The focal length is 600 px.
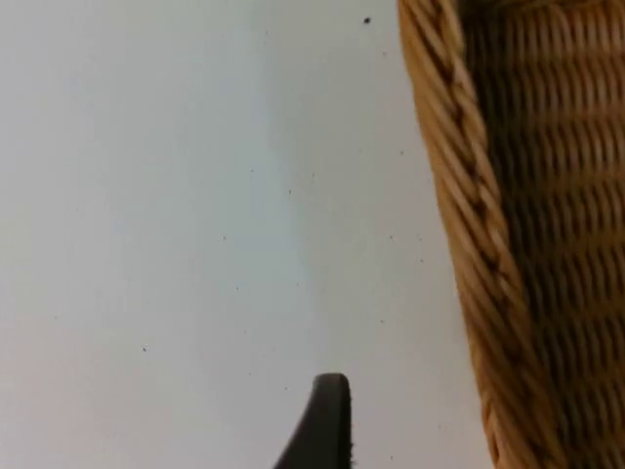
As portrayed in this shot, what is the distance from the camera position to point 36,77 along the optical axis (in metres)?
0.199

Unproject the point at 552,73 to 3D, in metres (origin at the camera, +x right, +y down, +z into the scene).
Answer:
(0.087, -0.063, 0.222)

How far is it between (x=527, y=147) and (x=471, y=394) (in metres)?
0.091

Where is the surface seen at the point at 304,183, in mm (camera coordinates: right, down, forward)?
(-4, -22, 212)

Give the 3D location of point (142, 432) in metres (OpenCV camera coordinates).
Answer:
(-0.055, 0.059, 0.192)

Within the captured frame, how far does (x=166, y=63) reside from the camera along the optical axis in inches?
8.21

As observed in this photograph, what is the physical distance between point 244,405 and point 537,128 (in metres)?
0.142

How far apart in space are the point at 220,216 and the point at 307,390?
66 mm

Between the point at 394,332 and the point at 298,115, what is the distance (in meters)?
0.085

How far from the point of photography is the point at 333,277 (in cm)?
21.0

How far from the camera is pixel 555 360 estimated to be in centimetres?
21.3

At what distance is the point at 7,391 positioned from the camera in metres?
0.185

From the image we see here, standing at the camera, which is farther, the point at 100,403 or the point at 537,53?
the point at 537,53

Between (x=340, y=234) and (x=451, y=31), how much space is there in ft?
0.248

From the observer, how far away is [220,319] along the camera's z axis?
20.1cm

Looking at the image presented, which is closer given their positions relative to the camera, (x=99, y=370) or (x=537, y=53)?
(x=99, y=370)

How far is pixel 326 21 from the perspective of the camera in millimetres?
221

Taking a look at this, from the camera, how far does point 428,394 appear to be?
212 millimetres

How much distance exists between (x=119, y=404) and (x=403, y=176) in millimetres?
124

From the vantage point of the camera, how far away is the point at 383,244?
8.46 inches
